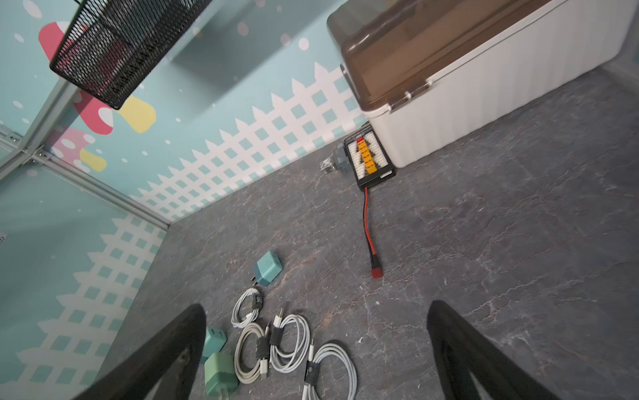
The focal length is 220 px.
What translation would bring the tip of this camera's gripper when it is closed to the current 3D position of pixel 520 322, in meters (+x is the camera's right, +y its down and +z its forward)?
(0.198, 0.064, 0.119)

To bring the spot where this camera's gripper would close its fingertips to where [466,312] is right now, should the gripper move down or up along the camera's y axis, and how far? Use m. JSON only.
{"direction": "down", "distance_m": 0.068}

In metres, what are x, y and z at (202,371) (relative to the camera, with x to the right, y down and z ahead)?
(-0.043, 0.064, 0.086)

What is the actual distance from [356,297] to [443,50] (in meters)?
0.312

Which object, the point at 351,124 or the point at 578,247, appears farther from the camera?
the point at 351,124

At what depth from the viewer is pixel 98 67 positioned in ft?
1.091

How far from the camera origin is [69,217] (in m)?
0.683

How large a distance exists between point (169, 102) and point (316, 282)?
533mm

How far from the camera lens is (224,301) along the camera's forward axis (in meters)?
0.457

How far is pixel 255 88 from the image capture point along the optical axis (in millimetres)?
518

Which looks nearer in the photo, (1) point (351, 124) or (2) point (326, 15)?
(2) point (326, 15)

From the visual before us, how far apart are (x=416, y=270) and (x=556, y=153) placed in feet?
0.709

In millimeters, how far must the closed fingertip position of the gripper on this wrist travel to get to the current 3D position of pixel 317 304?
268

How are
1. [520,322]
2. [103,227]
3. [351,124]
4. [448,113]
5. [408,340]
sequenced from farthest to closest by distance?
[103,227] → [351,124] → [448,113] → [408,340] → [520,322]

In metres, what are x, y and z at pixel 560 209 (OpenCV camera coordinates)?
(0.270, 0.016, 0.244)

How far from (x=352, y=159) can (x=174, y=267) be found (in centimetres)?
59.0

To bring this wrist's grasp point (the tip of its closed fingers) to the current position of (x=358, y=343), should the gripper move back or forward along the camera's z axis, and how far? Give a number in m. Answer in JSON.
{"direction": "forward", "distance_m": 0.187}

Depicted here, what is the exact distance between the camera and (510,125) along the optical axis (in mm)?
326

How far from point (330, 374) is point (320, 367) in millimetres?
16

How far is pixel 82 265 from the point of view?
2.212 feet

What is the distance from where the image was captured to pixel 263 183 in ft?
2.073

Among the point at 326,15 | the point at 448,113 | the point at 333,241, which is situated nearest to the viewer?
the point at 448,113

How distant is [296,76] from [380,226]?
13.85 inches

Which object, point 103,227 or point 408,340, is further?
point 103,227

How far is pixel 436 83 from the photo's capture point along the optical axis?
0.284 meters

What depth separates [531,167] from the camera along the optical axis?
282mm

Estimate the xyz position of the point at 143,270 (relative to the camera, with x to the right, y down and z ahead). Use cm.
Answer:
(-61.4, 25.8, 80.4)
